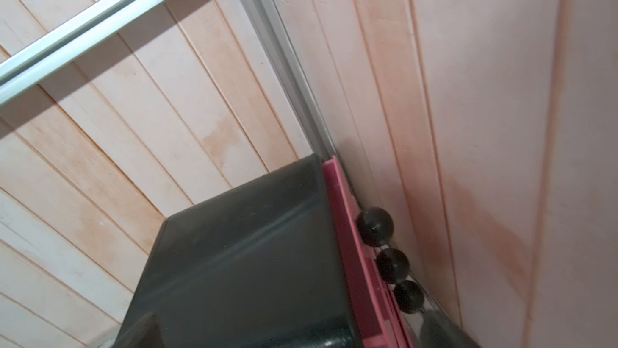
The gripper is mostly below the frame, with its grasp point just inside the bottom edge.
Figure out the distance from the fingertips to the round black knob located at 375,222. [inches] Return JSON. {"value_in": 5.8}
